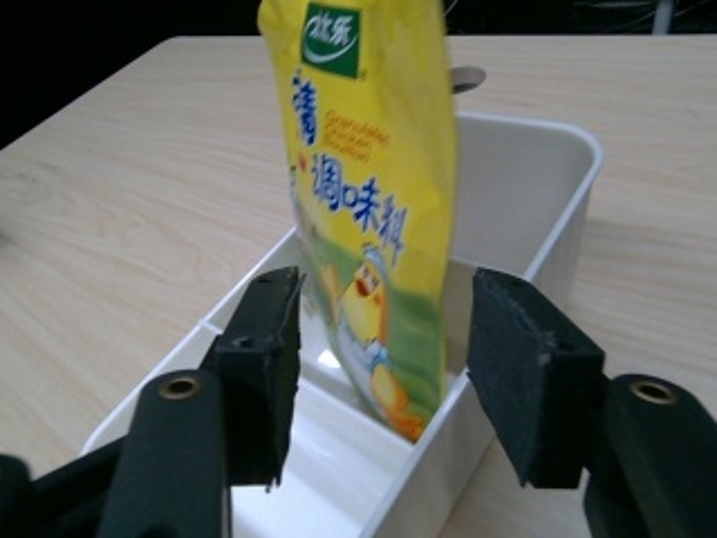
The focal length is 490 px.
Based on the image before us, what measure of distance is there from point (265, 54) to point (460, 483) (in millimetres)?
561

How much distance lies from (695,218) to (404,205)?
8.73 inches

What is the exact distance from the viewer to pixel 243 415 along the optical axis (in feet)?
0.238

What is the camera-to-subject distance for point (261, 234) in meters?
0.361

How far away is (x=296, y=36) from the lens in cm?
15.9

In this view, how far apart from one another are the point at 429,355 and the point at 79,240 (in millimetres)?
389

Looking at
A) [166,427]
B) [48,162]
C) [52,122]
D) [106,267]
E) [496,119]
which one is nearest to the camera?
[166,427]

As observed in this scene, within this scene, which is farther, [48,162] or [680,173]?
[48,162]

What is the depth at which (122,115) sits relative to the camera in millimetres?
598

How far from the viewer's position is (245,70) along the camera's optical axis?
0.588 meters

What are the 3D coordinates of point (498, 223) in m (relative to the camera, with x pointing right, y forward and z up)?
(0.074, 0.260, 0.024)

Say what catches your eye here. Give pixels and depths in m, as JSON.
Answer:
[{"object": "yellow pouch", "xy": [373, 189], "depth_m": 0.151}]

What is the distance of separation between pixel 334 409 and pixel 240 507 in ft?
0.208

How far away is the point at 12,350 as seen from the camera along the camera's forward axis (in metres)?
0.344

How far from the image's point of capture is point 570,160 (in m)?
0.214

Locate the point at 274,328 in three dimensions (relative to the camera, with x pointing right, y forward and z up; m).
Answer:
(-0.014, 0.078, -0.010)

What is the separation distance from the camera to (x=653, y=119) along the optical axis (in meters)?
0.340

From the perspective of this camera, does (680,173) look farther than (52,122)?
No
